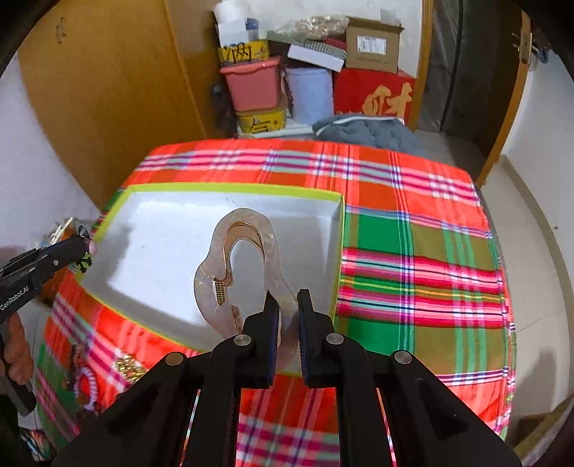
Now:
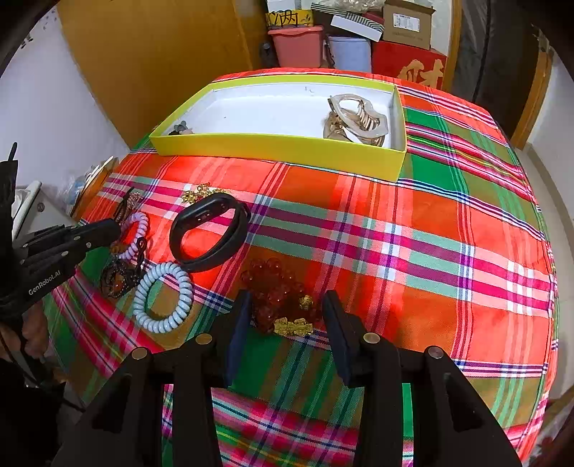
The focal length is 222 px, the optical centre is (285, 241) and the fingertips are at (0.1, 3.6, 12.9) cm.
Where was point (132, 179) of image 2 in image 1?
[74, 315]
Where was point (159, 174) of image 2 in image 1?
[93, 321]
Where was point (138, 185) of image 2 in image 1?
[80, 326]
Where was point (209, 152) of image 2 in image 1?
[127, 314]
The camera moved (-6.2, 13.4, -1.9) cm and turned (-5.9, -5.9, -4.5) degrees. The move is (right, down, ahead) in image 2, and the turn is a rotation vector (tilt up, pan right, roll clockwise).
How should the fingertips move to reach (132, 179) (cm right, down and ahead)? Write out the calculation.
In image 1: (74, 315)
Lens distortion: too large to triangulate
Depth by eye ≈ 22.9 cm
Right of the camera ≈ -19.8 cm
Down from the camera ≈ -8.0 cm
Offset = (right, down, depth) − fingertips = (-19.8, -8.0, 22.9) − (0.1, 3.6, 12.9) = (-19.9, -11.6, 10.0) cm
Between the fingers? no
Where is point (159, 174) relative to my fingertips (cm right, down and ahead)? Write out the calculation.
In image 1: (93, 321)
Lens distortion: too large to triangulate
Depth by eye ≈ 22.0 cm
Right of the camera ≈ -14.8 cm
Down from the camera ≈ -7.8 cm
Offset = (right, down, depth) − fingertips = (-14.8, -7.8, 22.0) − (0.1, 3.6, 12.9) = (-14.9, -11.4, 9.1) cm
Between the fingers? no
